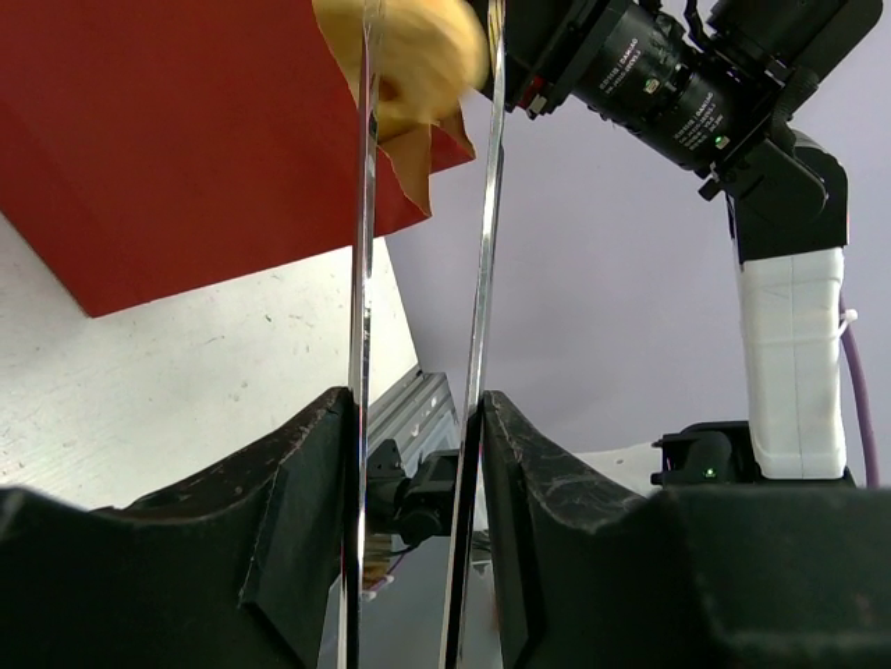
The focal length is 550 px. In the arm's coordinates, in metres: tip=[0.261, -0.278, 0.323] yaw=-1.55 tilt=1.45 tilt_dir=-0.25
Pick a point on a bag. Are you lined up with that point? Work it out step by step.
Bag: at (167, 140)
Going straight down, the gripper lands: left of the image
Error right in the image ≈ 0.003 m
Error up in the image ≈ 0.150 m
Image right, in the arm's axes = (cos(yaw), sin(yaw)) = (cos(-1.55), sin(-1.55)) = (0.021, -1.000)
Image up, in the arm's axes = (-sin(yaw), cos(yaw)) = (1.000, 0.021)
Move = error right × image right + error up × image up = 0.003 × (0.021, -1.000) + 0.150 × (1.000, 0.021) = (0.150, 0.000) m
Target = tip + move = (0.261, -0.278) + (0.150, 0.000) = (0.411, -0.278) m
Length of the move = √(0.150² + 0.000²) = 0.150 m
Lined up (within 0.02 m)? 0.150 ≥ 0.02, so no
